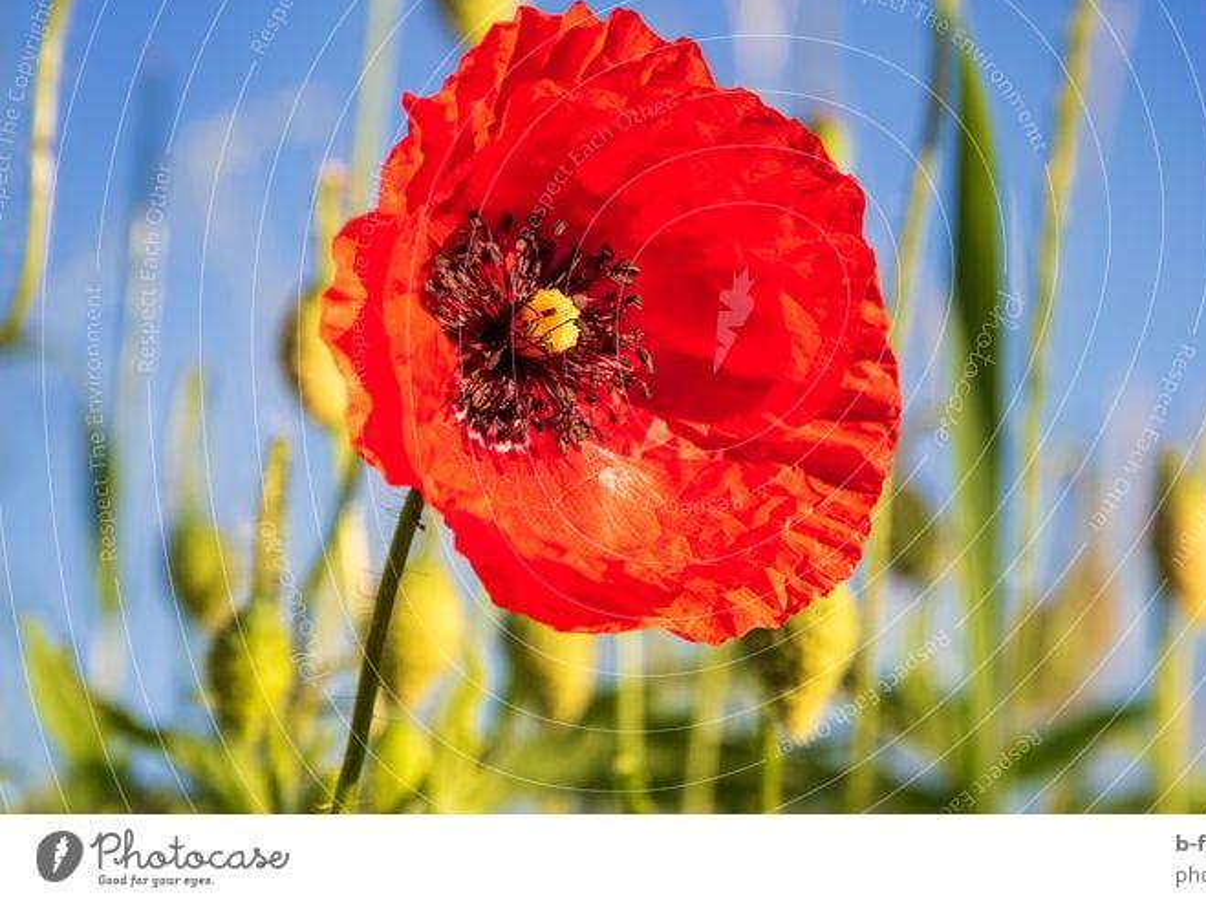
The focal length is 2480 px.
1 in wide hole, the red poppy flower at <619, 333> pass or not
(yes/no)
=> No
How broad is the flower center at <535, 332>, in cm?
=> That'd be about 2.5 cm.
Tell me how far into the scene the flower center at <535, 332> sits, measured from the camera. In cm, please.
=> Maybe 25.2 cm.
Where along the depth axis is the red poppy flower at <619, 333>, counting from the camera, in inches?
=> The depth is 10.1 in.
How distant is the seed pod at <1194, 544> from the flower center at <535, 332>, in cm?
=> Close to 8.2 cm.
